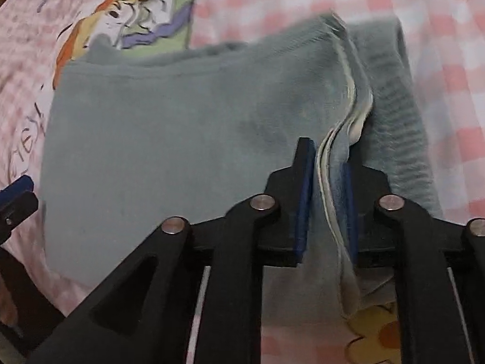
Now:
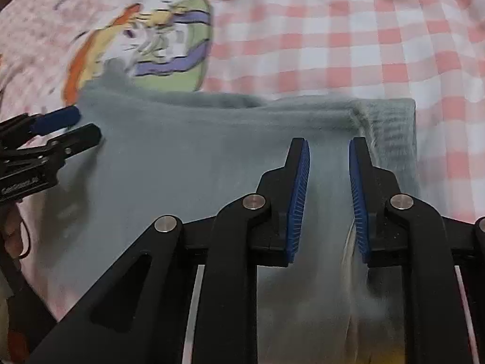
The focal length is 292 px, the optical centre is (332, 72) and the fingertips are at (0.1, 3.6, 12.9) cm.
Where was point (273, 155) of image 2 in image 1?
[260, 90]
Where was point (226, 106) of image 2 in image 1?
[212, 56]
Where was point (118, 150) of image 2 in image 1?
[106, 120]
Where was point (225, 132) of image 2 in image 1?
[213, 80]
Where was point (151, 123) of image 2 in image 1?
[139, 86]
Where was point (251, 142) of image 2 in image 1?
[238, 83]
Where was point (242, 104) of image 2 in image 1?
[229, 50]
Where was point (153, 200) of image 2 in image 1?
[144, 162]
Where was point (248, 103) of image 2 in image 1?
[234, 48]
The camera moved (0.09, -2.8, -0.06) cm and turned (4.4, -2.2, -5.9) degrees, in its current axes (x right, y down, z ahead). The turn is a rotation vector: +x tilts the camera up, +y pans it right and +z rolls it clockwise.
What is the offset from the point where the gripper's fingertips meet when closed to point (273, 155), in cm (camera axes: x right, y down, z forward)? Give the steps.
Match in image 1: (260, 90)
Lens distortion: small
Without the rotation = (260, 90) rotated by (-4.4, 2.2, 5.9) degrees = (269, 105)
Shift in y = 105 − 155 = -50 px
Pixels from centre = 105 − 72 = 33 px
Depth = (focal length × move down − pixels from centre × move ahead) ÷ shift = (292 × (-2.8) − 33 × (-0.06)) ÷ (-50) = (-817.6 − (-1.98)) ÷ (-50) = -815.62 ÷ (-50) = 16.3 cm
Right of the camera ≈ -3.4 cm
Down from the camera ≈ 4.8 cm
From the fingertips = (right, down, depth) − fingertips = (-3.4, 4.8, 16.3) − (0.1, 3.6, 12.9) = (-3.5, 1.2, 3.4) cm
Between the fingers? no
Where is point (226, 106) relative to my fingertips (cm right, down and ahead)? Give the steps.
Match in image 1: (212, 56)
Lens distortion: too large to triangulate
Depth by eye ≈ 18.5 cm
Right of the camera ≈ -7.1 cm
Down from the camera ≈ 2.3 cm
From the fingertips = (right, down, depth) − fingertips = (-7.1, 2.3, 18.5) − (0.1, 3.6, 12.9) = (-7.2, -1.3, 5.6) cm
Between the fingers? no
